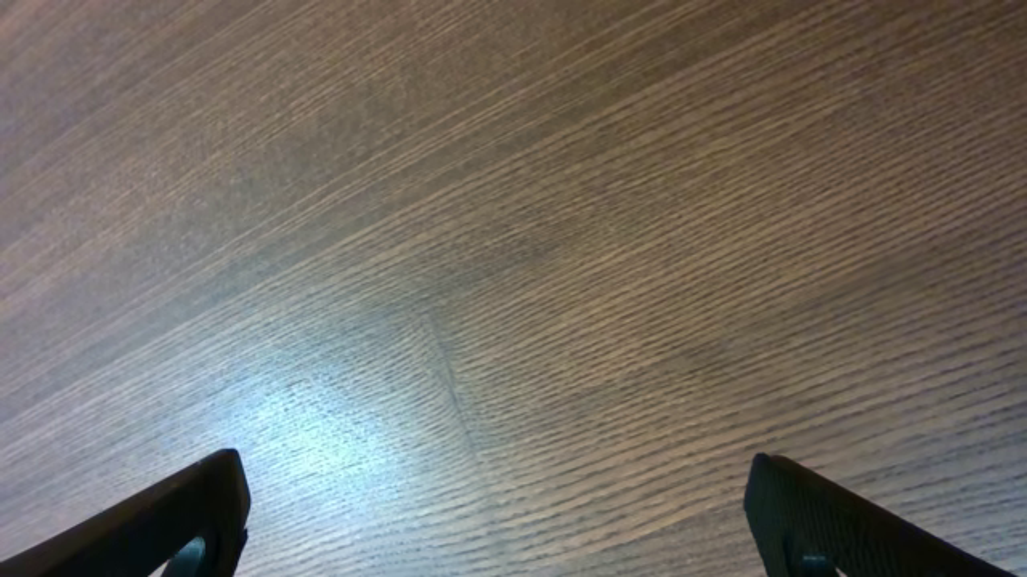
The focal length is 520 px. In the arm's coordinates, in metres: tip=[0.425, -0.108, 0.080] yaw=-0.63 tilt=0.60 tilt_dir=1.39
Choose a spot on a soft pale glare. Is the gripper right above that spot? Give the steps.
Soft pale glare: pixel (321, 420)
Where the gripper would land: (583, 413)
Error right in the image ≈ -0.108 m
Error up in the image ≈ -0.008 m
Image right, in the arm's axes = (cos(yaw), sin(yaw)) = (cos(-0.63), sin(-0.63)) = (0.808, -0.589)
Image up, in the arm's axes = (-sin(yaw), cos(yaw)) = (0.589, 0.808)
Move = error right × image right + error up × image up = -0.108 × (0.808, -0.589) + (-0.008) × (0.589, 0.808) = (-0.092, 0.057) m
Target = tip + move = (0.425, -0.108) + (-0.092, 0.057) = (0.333, -0.051) m
Length of the move = √((-0.092)² + 0.057²) = 0.108 m
Lined up (within 0.02 m)? 0.108 ≥ 0.02, so no
